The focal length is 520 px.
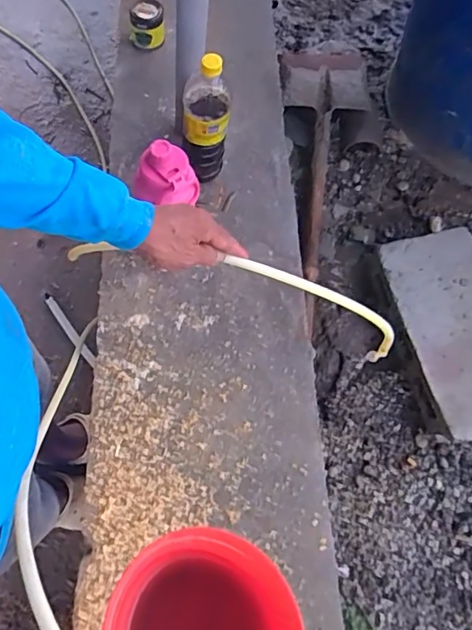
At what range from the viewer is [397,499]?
1.122 m

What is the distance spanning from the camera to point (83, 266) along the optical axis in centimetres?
133.4

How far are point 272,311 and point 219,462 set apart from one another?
25.5 cm

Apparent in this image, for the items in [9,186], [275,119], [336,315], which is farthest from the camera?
[336,315]

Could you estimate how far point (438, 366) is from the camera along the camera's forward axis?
3.602 ft

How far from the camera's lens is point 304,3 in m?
1.553

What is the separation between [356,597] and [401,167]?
94.2cm

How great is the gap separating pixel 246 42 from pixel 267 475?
2.935ft

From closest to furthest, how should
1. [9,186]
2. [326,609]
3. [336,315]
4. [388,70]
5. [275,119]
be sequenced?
[9,186]
[326,609]
[275,119]
[336,315]
[388,70]

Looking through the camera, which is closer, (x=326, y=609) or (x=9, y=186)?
(x=9, y=186)

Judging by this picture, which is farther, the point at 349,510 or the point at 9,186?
the point at 349,510

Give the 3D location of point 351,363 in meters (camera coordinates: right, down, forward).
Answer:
(0.234, 0.093, 1.210)

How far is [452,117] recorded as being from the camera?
116.7 cm

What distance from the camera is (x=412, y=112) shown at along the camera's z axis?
4.251ft

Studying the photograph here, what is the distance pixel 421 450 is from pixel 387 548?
19.6cm

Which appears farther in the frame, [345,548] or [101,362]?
[345,548]

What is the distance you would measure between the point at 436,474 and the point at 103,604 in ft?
2.292

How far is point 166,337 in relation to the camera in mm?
858

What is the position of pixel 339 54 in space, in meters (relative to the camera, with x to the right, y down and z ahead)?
(0.285, -0.772, 1.493)

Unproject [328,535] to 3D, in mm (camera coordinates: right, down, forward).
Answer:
(114, 296, 791)

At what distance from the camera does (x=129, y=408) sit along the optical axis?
810 millimetres

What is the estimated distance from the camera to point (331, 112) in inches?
51.61

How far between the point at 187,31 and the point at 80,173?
432mm
